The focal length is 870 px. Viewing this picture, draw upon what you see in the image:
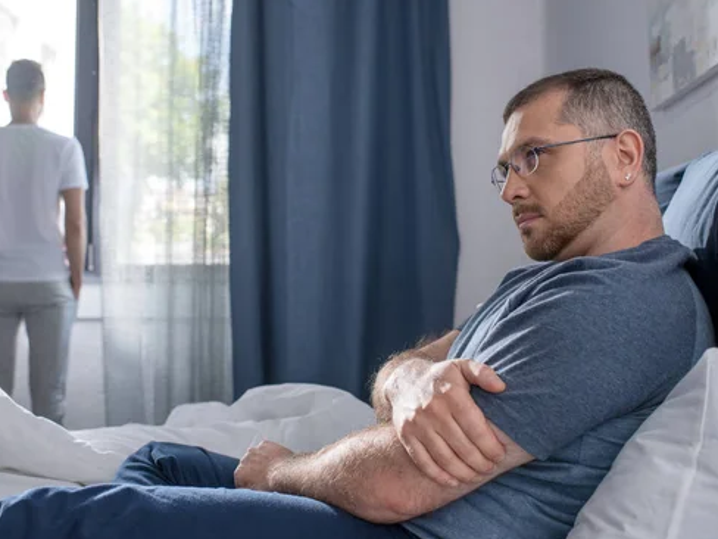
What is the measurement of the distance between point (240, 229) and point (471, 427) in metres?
2.39

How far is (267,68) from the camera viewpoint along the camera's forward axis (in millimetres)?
3294

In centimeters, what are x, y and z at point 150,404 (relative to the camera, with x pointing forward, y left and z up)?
(324, 78, -50)

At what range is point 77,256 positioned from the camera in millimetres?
2971

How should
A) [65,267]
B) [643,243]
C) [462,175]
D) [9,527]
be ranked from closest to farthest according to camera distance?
[9,527] → [643,243] → [65,267] → [462,175]

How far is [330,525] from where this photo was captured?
96cm

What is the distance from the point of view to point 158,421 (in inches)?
126

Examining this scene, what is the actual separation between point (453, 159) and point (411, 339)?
74 centimetres

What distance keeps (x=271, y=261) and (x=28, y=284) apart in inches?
34.5

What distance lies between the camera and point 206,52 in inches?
129

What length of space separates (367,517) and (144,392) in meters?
2.38

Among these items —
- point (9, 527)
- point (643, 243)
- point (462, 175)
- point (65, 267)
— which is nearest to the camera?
point (9, 527)

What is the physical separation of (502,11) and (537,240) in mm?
2482

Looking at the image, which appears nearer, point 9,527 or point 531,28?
point 9,527

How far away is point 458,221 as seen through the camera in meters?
3.44

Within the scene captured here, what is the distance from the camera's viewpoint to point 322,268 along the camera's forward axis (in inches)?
129

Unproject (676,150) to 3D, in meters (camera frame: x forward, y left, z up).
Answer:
(2.12, -0.77, 0.29)

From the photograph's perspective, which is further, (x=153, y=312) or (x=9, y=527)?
(x=153, y=312)

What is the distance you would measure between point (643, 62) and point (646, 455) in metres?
1.72

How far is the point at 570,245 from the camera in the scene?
4.13 ft

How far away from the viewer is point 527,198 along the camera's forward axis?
1.27 metres

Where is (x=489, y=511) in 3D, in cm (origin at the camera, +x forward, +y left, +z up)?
(97, -14, -27)

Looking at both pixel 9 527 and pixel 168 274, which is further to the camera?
pixel 168 274
